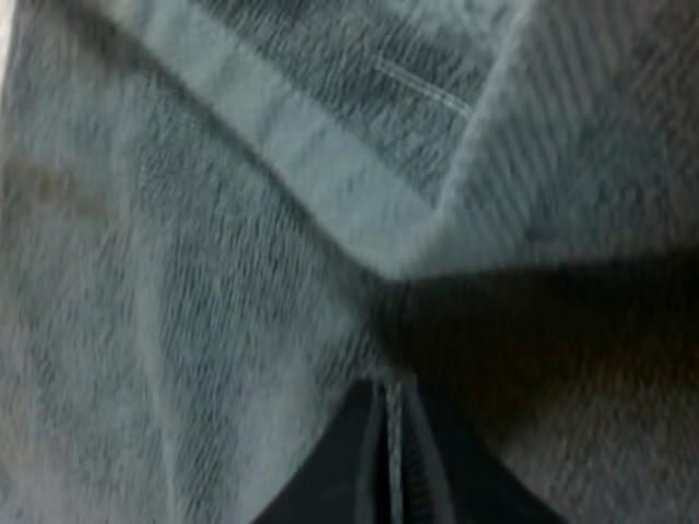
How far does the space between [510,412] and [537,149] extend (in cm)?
4.7

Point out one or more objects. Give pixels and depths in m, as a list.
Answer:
- flat towel (220,274): 0.152 m

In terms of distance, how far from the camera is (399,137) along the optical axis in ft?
0.42

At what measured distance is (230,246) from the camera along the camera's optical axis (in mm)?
150

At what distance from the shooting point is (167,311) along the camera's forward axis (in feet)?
0.52

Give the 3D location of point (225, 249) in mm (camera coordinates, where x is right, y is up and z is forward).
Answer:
(-30, 5, 151)

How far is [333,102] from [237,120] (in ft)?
0.08

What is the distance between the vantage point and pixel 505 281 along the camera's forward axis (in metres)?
0.12

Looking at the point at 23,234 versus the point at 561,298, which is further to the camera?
the point at 23,234

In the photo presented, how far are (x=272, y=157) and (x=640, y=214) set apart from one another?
73 mm

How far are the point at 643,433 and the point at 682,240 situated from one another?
0.03 metres

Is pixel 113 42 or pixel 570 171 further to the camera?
pixel 113 42

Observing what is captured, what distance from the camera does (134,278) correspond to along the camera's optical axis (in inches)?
6.43

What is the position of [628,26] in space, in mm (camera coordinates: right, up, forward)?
(43, 39, 106)

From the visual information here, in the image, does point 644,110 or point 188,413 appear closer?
point 644,110

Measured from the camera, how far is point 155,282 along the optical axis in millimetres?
159

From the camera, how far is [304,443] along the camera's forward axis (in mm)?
142

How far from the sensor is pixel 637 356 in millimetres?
113
